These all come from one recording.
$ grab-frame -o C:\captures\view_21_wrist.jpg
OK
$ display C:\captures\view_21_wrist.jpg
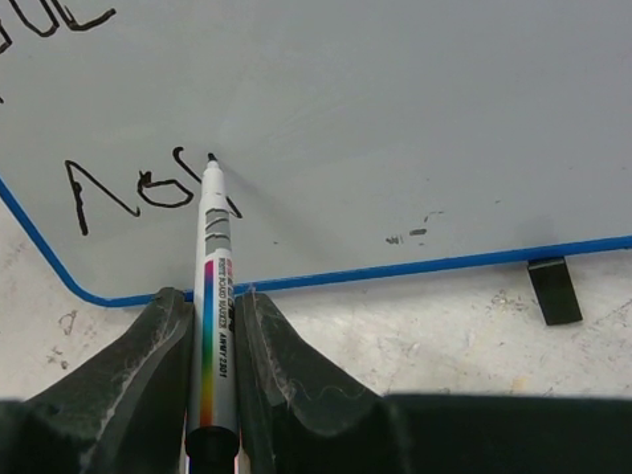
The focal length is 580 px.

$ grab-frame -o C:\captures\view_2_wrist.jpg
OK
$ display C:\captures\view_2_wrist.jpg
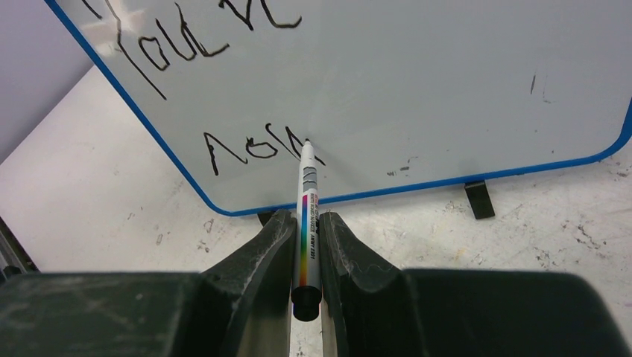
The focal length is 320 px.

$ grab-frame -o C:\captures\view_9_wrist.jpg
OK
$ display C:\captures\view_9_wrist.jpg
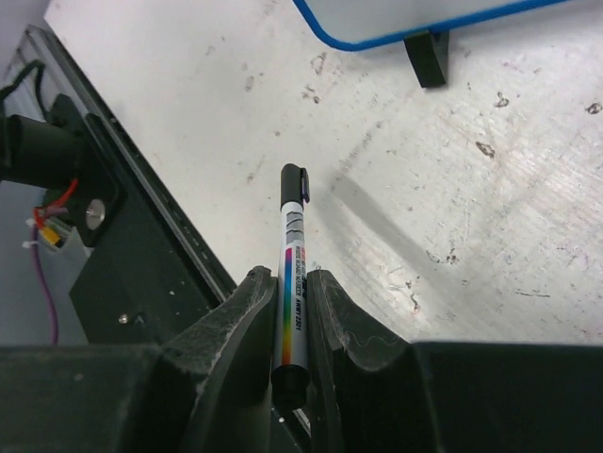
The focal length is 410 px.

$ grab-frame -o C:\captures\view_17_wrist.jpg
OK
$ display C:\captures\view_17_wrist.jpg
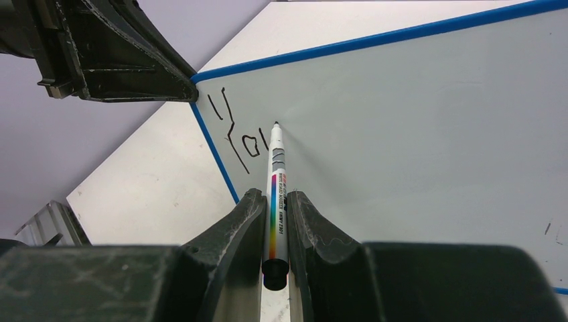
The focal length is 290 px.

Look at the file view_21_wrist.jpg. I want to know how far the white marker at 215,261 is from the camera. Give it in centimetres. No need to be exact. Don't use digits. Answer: fifteen centimetres
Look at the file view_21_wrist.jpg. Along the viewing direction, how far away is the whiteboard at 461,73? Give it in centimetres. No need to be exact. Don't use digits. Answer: nineteen centimetres
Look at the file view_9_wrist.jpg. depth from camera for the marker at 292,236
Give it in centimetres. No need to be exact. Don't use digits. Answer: sixteen centimetres
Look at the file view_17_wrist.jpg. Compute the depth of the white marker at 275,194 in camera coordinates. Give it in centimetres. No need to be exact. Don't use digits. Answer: fourteen centimetres
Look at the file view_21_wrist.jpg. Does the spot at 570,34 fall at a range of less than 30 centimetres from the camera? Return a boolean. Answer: true
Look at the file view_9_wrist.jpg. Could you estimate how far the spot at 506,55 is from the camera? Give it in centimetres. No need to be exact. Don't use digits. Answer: twenty centimetres
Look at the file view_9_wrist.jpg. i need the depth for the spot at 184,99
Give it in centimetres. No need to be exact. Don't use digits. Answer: thirty-four centimetres
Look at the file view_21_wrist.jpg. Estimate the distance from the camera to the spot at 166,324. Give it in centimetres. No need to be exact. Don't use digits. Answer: eleven centimetres
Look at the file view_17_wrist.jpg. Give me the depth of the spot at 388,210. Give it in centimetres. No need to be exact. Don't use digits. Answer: twenty-four centimetres
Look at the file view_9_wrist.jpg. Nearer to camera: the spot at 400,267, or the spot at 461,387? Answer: the spot at 461,387
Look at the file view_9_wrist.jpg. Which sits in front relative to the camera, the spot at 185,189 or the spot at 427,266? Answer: the spot at 427,266
